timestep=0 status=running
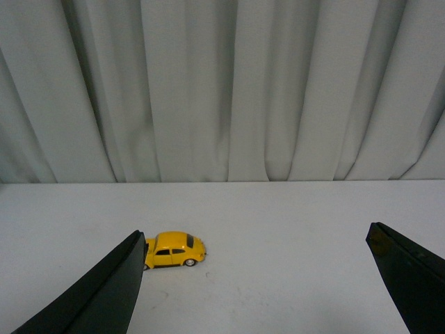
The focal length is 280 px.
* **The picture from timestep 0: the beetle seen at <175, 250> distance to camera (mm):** 399
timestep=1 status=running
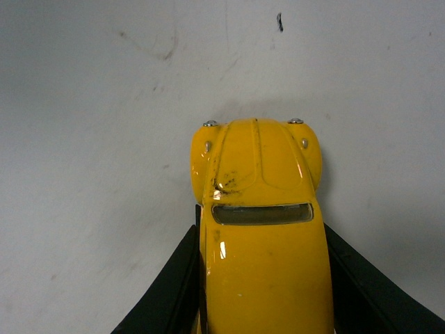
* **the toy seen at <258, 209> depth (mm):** 83
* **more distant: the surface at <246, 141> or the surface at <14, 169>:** surface at <14, 169>
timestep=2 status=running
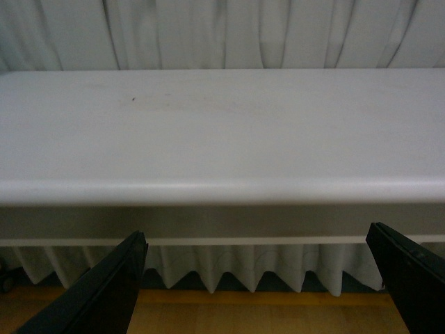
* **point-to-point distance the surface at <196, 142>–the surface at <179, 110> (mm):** 112
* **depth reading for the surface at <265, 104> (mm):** 444
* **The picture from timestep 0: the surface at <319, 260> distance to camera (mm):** 422
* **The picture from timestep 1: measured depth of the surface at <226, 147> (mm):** 91
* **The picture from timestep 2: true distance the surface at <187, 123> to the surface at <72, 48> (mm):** 351
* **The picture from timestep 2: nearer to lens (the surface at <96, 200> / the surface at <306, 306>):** surface at <96, 200>
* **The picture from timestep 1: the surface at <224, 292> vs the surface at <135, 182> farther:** surface at <135, 182>
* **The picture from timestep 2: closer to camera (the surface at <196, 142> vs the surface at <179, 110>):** surface at <196, 142>
